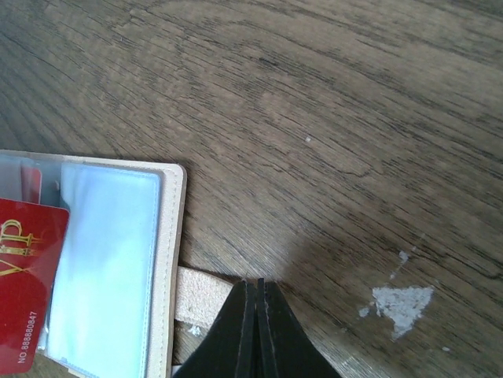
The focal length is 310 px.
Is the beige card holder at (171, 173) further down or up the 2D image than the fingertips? Up
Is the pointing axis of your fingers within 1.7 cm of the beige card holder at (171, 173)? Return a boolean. False
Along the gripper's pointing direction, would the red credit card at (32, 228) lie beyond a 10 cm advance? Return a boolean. False
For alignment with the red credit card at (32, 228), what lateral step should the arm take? Left: 10.0 cm
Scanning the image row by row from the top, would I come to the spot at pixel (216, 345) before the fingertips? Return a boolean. False
